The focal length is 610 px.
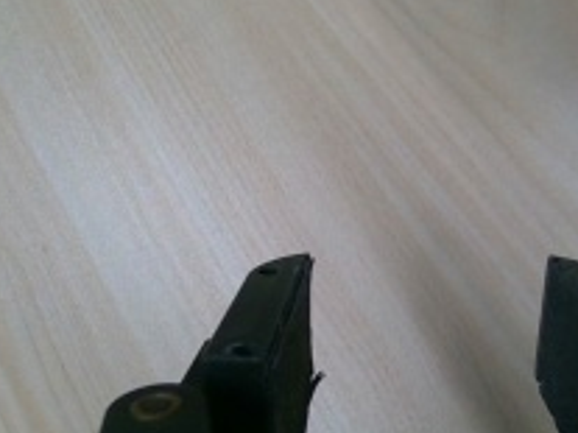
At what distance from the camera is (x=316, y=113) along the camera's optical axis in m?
0.171

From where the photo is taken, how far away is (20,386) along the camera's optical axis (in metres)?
0.182

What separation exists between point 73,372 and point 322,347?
0.072 meters

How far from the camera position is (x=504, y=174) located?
15.3 cm

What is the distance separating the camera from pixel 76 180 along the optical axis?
7.42 inches

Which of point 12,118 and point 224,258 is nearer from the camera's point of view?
point 224,258

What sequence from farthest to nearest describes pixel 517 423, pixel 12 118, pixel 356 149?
pixel 12 118 → pixel 356 149 → pixel 517 423

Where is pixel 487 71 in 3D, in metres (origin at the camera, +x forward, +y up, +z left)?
(0.159, 0.039, -0.053)

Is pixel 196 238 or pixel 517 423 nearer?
pixel 517 423

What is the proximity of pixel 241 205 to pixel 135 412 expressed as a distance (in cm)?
10.7

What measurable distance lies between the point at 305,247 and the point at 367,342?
30 mm

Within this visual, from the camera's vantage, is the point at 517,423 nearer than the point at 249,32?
Yes

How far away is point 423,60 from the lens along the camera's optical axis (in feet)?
0.540

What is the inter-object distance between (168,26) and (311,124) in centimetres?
5.4

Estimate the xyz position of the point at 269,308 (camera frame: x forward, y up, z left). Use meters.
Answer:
(0.084, -0.013, 0.002)

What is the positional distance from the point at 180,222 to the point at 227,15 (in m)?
0.062

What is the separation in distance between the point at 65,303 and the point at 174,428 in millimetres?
128

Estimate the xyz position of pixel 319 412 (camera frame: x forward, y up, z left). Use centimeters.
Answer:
(15.6, -5.1, -0.8)

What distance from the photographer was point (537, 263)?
0.480 ft

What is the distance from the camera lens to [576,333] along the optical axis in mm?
81

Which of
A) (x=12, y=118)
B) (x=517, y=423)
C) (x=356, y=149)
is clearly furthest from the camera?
(x=12, y=118)

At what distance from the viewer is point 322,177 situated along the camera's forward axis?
0.549 feet

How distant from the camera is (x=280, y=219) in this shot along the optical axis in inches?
6.63
